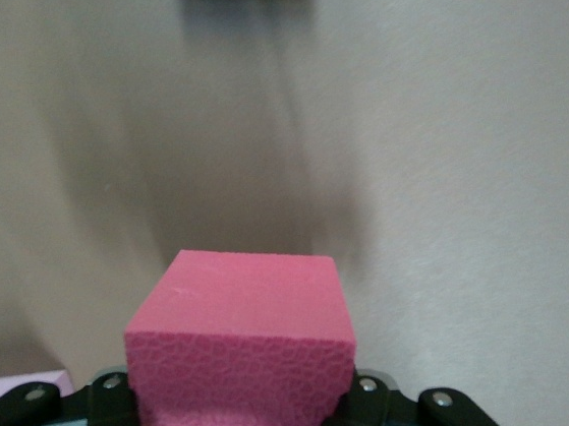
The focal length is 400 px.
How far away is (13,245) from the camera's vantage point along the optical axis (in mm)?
206

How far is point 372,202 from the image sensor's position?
0.179 meters

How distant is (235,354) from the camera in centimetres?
10.4

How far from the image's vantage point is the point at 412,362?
19.0cm

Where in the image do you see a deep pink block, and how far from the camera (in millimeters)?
[243,353], 104 millimeters

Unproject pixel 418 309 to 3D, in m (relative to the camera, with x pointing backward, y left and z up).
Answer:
(-0.185, -0.063, -0.045)

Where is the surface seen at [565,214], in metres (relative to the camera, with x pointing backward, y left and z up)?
(-0.169, -0.120, 0.000)

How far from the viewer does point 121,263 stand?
0.200m

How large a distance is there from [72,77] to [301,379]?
6.77 inches

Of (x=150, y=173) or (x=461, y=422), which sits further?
(x=150, y=173)

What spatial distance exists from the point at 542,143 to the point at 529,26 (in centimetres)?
4.7

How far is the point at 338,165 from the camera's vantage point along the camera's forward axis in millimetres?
177

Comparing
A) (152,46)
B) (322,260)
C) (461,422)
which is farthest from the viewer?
(152,46)

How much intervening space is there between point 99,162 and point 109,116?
0.076 feet

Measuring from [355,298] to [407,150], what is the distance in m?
0.072

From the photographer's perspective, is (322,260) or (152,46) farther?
(152,46)

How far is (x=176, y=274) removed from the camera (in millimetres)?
134

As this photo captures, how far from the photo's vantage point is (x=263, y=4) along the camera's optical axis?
0.168 metres
